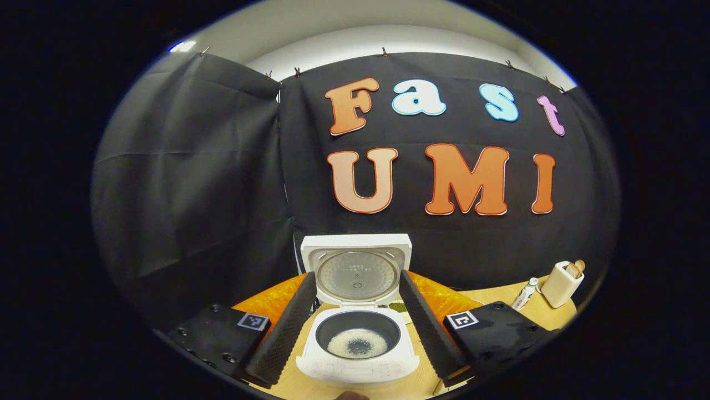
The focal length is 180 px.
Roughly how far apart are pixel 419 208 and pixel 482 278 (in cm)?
46.8

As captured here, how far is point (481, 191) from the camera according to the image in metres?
0.543

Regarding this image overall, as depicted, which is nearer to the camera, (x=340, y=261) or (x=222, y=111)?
(x=340, y=261)

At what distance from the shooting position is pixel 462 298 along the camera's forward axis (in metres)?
0.085

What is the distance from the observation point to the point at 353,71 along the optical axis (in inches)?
27.82

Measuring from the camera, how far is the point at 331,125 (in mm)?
791

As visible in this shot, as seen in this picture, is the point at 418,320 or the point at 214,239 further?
the point at 214,239

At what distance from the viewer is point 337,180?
32.34 inches

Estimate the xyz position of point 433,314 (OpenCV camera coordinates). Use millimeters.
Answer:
(45, 72, 74)

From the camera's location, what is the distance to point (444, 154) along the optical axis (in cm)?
58.7

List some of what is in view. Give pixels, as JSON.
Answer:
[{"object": "white rice cooker", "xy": [358, 367]}]

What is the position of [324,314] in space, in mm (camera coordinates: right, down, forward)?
(-84, 350, 391)

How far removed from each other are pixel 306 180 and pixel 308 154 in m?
0.159

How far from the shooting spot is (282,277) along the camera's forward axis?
0.822 meters

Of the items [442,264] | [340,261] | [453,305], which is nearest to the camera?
[453,305]

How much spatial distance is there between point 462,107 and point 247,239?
1102 mm

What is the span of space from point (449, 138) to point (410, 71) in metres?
0.433

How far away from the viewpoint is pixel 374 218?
773 millimetres
